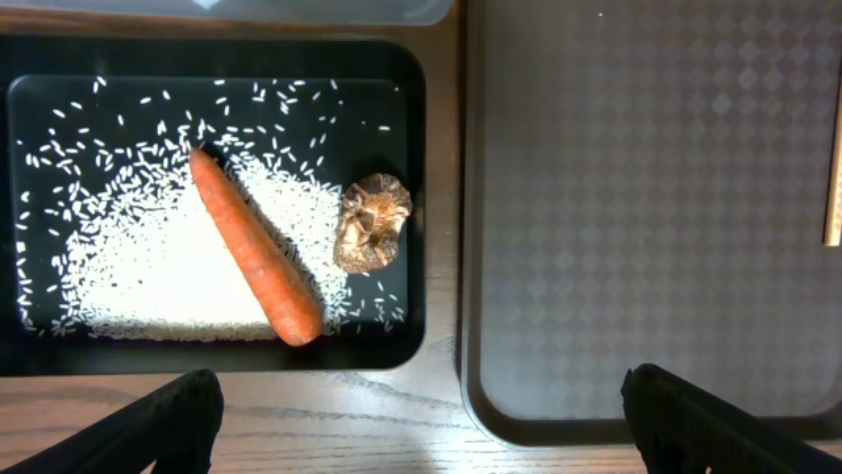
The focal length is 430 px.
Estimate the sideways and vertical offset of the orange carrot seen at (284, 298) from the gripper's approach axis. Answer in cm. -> The gripper should go 8.2 centimetres to the left and 7.2 centimetres down.
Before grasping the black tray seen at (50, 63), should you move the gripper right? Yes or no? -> No
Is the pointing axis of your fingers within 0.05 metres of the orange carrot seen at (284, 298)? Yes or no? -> No
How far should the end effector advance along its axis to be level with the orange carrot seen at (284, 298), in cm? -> 14.1 centimetres or so.
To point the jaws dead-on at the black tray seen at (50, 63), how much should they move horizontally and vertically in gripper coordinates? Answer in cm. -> The in-plane displacement from the gripper axis to the black tray seen at (50, 63) amounts to 22.5 centimetres to the left and 5.4 centimetres up.
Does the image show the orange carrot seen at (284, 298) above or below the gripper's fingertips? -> The orange carrot seen at (284, 298) appears above the gripper's fingertips in the image.
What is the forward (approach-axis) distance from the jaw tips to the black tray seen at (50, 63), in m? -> 0.203 metres along the approach axis.
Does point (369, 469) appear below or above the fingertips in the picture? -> Point (369, 469) appears below the fingertips in the picture.
